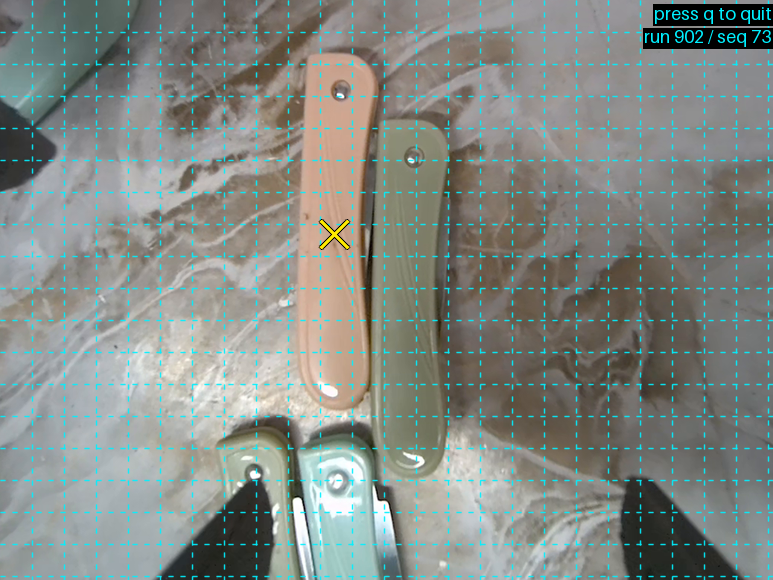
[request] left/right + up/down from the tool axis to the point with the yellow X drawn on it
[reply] 0.035 m left / 0.018 m up
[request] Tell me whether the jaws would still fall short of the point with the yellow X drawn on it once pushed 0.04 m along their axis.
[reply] Yes
